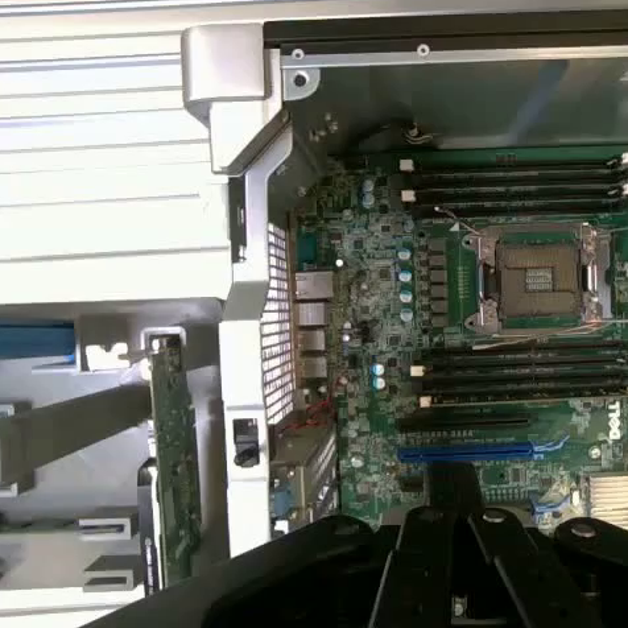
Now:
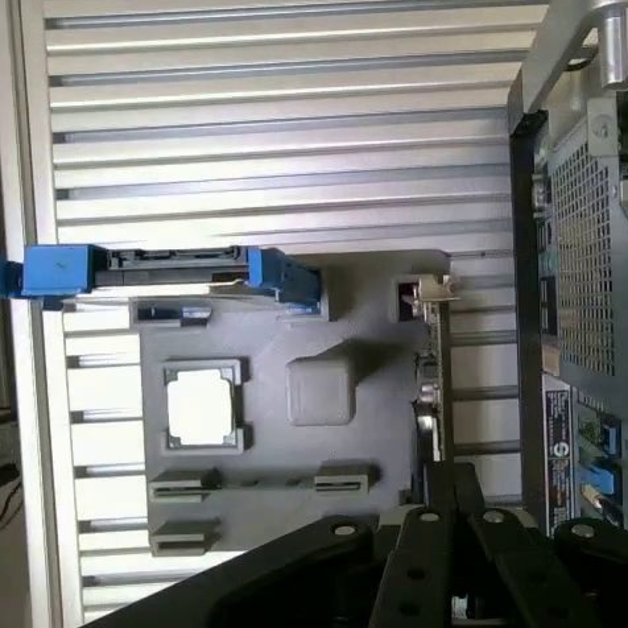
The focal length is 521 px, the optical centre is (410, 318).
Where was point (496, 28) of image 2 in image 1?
hidden
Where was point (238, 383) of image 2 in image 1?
hidden
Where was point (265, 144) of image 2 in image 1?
[48, 194]
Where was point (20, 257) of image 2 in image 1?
out of view
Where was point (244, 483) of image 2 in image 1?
[23, 524]
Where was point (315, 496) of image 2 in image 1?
[82, 538]
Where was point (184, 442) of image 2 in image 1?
out of view
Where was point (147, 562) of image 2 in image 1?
out of view
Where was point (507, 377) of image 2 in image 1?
hidden
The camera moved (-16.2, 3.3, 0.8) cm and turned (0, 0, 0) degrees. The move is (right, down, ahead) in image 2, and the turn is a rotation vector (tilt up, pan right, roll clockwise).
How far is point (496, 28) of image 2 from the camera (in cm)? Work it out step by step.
In image 1: hidden, so can't triangulate
Estimated depth ≈ 36.1 cm
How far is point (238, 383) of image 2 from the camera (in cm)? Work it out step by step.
In image 1: hidden, so can't triangulate
Estimated depth ≈ 35.4 cm
